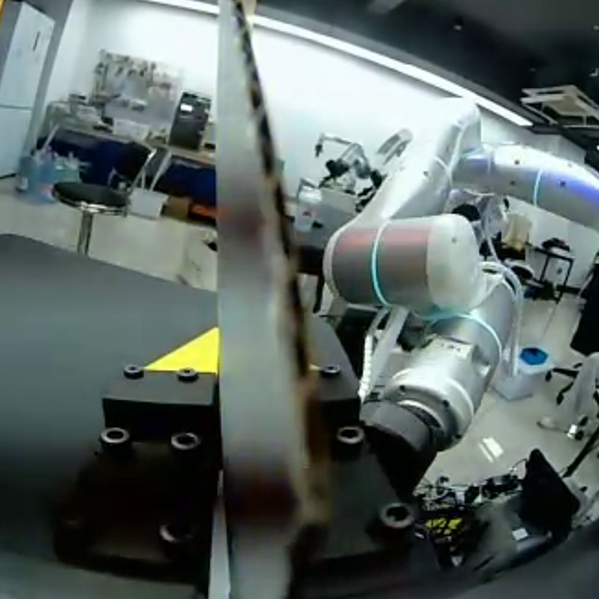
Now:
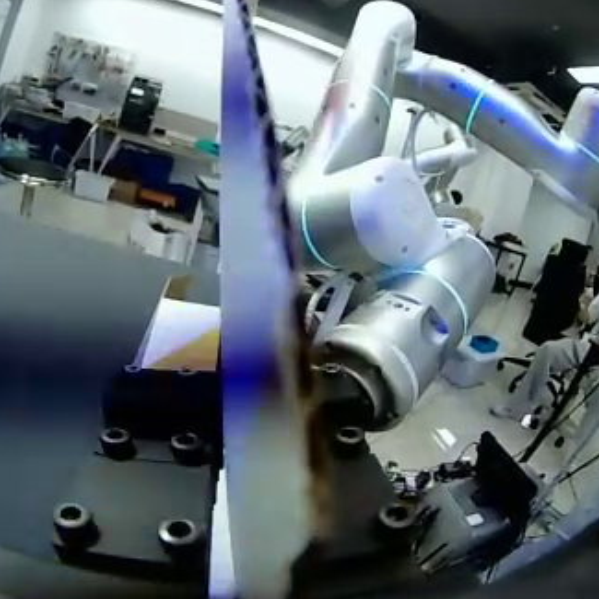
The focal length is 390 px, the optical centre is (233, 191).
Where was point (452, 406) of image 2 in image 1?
[501, 419]
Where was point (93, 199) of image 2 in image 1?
[145, 216]
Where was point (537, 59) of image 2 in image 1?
[579, 60]
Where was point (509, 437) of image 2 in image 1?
[556, 451]
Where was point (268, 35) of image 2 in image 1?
[319, 48]
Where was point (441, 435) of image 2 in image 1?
[489, 448]
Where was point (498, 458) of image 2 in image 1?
[545, 473]
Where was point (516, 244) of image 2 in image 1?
[564, 249]
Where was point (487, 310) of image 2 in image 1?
[535, 319]
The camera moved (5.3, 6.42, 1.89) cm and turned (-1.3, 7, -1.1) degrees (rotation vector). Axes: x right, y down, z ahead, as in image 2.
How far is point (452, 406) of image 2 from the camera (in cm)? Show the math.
Same point in image 1: (501, 419)
Lens distortion: too large to triangulate
Depth ≈ 169.4 cm
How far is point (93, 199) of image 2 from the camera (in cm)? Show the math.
Same point in image 1: (145, 216)
Lens distortion: too large to triangulate
Depth ≈ 388.8 cm
